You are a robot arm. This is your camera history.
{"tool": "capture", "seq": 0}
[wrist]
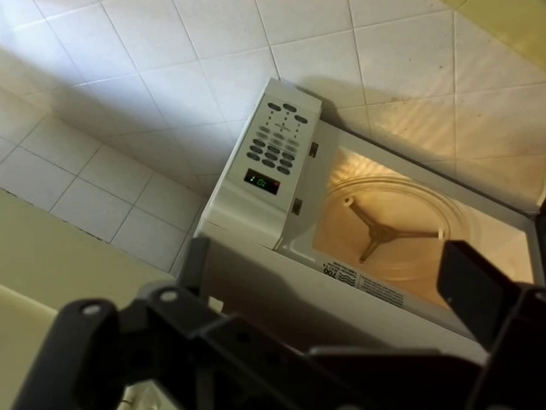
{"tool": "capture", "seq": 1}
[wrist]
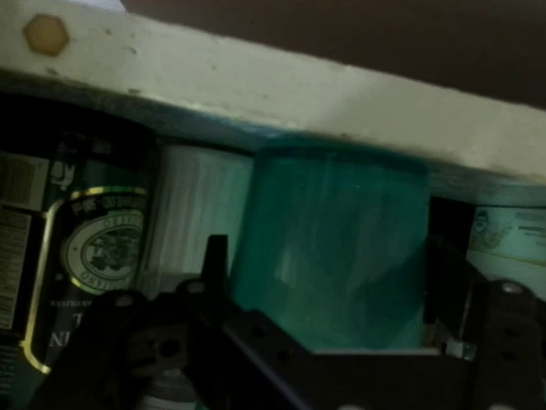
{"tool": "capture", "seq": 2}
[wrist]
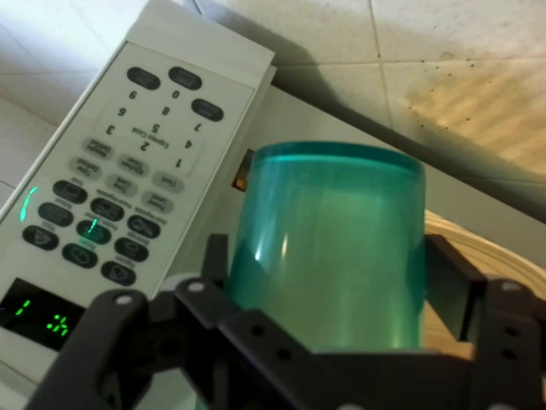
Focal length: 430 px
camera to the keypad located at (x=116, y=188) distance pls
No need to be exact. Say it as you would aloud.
eight inches
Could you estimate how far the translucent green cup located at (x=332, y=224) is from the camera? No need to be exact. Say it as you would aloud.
six inches
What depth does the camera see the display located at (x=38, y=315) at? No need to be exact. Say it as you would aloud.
seven inches
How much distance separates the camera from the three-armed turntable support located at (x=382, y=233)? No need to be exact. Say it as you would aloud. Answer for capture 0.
twenty-seven inches
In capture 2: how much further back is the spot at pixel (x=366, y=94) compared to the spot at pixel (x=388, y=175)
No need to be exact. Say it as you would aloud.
five inches
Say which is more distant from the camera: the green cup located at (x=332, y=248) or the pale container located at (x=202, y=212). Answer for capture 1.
the pale container
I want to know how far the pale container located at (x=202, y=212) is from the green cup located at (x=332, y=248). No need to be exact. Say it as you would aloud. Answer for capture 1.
three inches
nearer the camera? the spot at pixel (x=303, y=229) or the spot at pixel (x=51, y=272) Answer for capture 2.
the spot at pixel (x=303, y=229)
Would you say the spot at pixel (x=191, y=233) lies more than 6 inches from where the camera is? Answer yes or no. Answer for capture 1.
yes
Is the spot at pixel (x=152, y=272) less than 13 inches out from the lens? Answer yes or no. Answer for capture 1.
yes
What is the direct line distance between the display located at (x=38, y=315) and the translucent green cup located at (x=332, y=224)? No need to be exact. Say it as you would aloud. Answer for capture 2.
five inches
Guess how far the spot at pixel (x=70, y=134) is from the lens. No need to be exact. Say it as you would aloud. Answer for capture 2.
eight inches
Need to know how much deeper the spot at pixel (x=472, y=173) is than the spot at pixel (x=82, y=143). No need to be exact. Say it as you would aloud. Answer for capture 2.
five inches
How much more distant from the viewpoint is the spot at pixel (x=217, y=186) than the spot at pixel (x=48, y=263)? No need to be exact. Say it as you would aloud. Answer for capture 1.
two inches
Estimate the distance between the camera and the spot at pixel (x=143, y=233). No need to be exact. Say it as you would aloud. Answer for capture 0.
twenty-nine inches
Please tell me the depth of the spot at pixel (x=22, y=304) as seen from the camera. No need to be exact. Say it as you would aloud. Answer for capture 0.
thirteen inches
